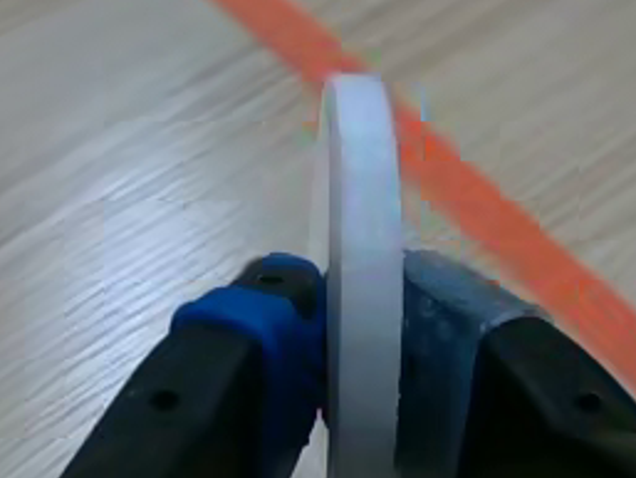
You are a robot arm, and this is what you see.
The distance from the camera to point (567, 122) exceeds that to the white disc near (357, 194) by 20.0 cm.
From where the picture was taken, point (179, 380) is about 9.6 cm away.
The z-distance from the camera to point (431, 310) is 11.4 cm.
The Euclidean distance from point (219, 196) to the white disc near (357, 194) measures 16.8 cm.
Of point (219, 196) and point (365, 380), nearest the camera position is point (365, 380).
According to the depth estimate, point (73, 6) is 30.8 cm from the camera.
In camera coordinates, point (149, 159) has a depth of 27.7 cm.
